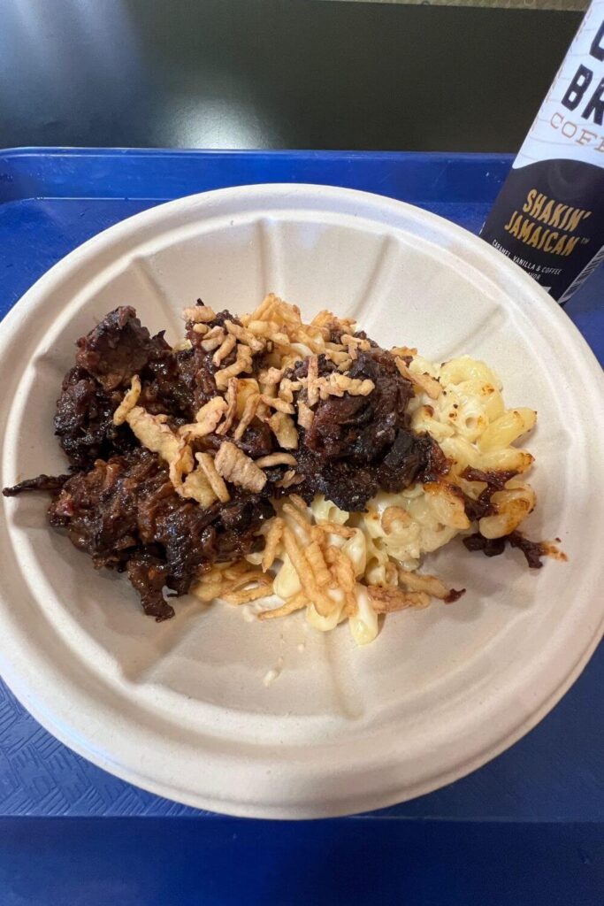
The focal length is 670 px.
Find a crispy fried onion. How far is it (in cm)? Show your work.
Position in the image: (233, 583)
Edges: (194, 586), (271, 581)
Apparent size = √((271 - 194)² + (586 - 581)²) = 77 px
Actual size ≈ 2.7 cm
Distance from the camera = focal length · actual size / apparent size = 670 · 2.7 / 77 = 23.5 cm
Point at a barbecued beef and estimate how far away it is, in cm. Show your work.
Position in the image: (153, 525)
Edges: (53, 502), (256, 548)
Apparent size = √((256 - 53)² + (548 - 502)²) = 208 px
Actual size ≈ 6.6 cm
Distance from the camera = focal length · actual size / apparent size = 670 · 6.6 / 208 = 21.3 cm
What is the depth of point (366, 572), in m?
0.23
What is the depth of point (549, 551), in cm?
20.2
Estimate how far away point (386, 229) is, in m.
0.27
